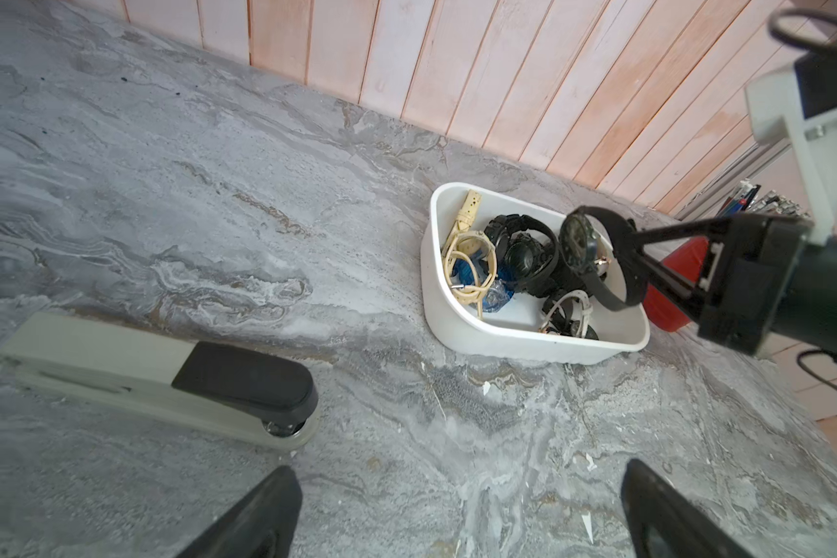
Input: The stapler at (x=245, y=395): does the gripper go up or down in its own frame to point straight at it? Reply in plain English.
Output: For pointing at the stapler at (x=245, y=395), the required vertical shift in the gripper frame is down.
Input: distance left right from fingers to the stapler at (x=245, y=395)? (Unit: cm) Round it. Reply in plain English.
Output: The left/right gap between the gripper fingers and the stapler at (x=245, y=395) measures 11cm to the left.
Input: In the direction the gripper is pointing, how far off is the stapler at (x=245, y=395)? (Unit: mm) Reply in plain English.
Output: Moving straight along its axis, the tool tip reaches the level of the stapler at (x=245, y=395) after 64mm.
